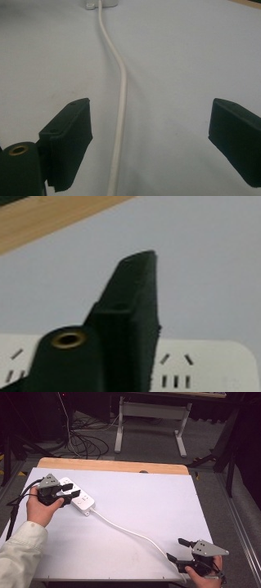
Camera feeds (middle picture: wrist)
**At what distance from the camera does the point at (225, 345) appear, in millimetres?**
207

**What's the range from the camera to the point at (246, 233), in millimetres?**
327

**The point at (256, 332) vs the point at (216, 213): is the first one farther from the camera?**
nope

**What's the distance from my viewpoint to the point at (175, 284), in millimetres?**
291

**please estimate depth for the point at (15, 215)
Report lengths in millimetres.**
406

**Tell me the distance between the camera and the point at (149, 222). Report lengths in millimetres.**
349

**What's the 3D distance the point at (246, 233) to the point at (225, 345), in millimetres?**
157

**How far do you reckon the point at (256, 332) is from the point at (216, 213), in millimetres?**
148

